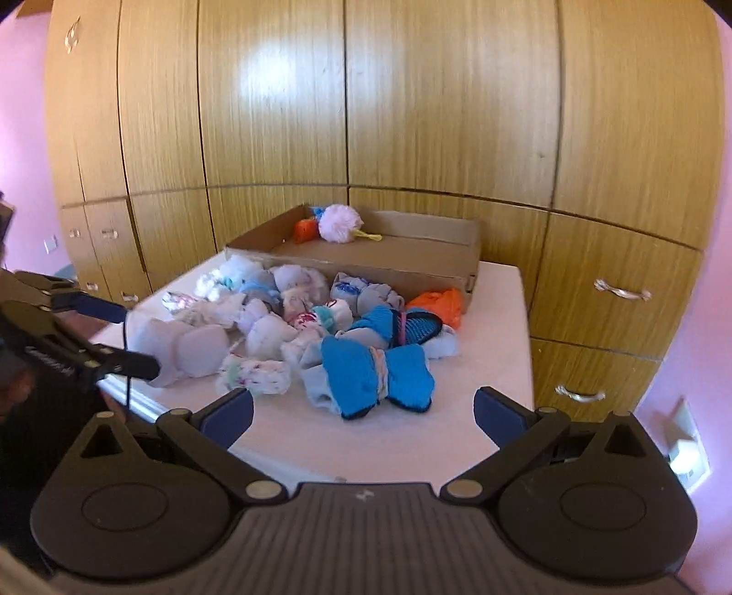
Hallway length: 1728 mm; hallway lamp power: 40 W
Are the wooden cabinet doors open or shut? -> The cabinet doors are shut.
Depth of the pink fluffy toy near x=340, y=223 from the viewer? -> 50.8 cm
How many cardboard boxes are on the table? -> There is one cardboard box on the table.
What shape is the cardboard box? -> Rectangular and shallow
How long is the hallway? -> 1728 mm
